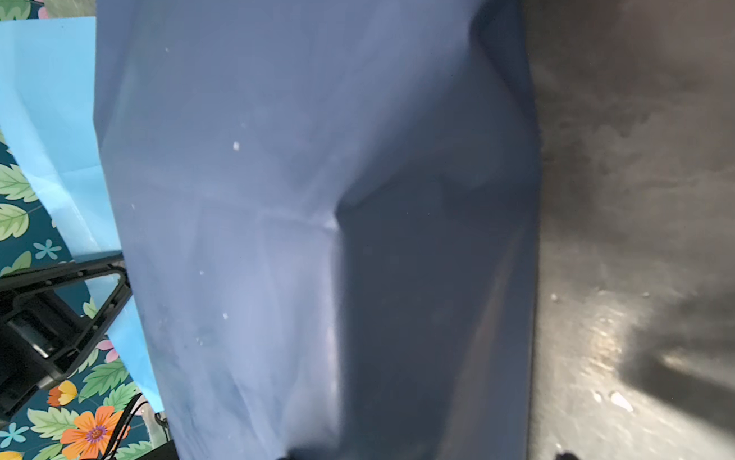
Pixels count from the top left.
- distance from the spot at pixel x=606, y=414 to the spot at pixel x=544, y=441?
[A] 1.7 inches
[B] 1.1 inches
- [B]
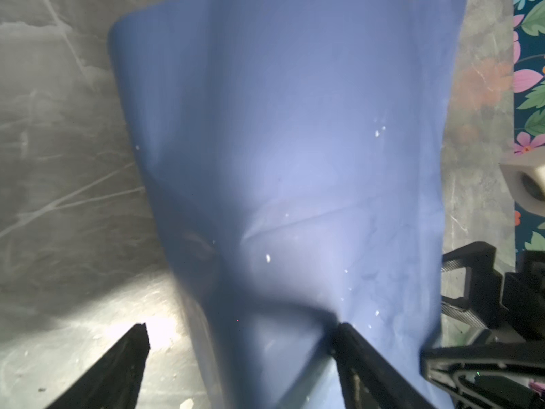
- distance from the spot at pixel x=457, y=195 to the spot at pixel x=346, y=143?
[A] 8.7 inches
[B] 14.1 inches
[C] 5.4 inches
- [B]
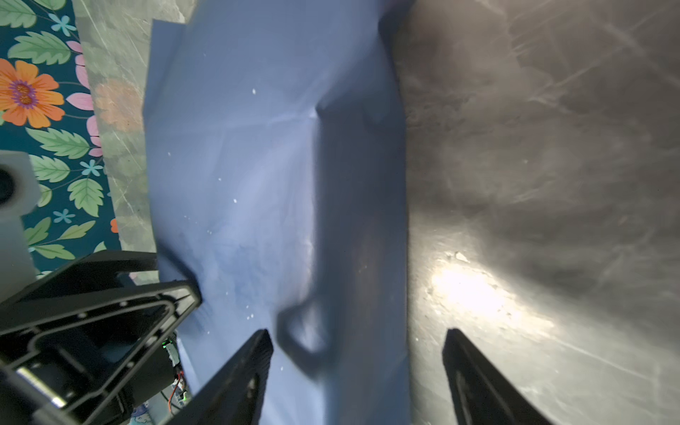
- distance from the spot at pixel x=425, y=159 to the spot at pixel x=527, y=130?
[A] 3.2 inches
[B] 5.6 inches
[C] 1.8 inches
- [C]
